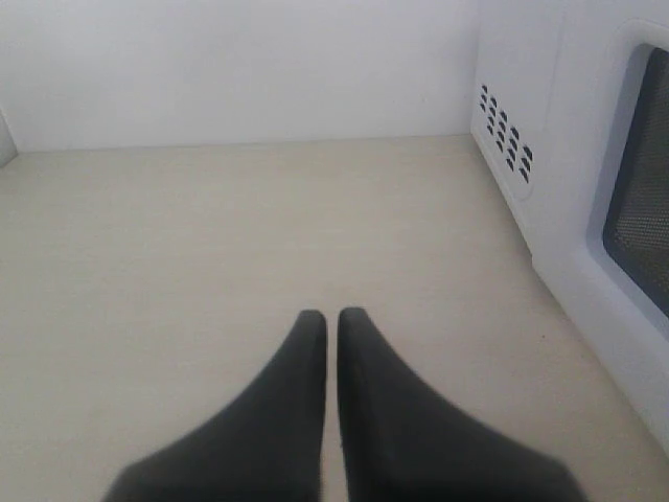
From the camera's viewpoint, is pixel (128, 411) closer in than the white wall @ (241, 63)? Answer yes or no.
yes
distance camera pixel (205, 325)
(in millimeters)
365 millimeters
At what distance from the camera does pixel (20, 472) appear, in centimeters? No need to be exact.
27 centimeters
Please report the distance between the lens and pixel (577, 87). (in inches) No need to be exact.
13 inches
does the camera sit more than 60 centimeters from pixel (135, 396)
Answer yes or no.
no
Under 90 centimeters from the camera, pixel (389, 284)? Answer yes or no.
yes
